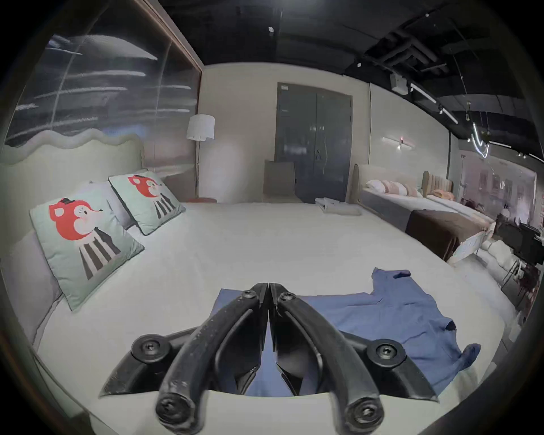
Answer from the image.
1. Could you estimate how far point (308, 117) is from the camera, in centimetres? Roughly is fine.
244 centimetres.
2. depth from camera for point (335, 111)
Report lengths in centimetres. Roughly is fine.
241 centimetres.
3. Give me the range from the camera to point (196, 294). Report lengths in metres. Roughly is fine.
0.38 metres.
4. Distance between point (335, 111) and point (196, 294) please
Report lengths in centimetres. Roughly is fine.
328 centimetres.
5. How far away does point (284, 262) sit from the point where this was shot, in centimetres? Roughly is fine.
54 centimetres.
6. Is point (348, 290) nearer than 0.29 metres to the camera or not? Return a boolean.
False
